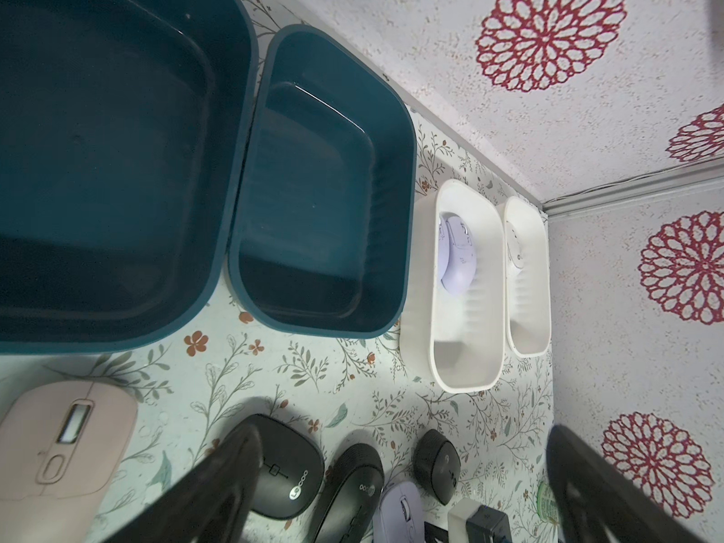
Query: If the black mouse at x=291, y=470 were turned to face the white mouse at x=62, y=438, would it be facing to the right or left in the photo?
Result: left
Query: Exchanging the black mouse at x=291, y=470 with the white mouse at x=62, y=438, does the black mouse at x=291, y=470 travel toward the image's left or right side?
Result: left
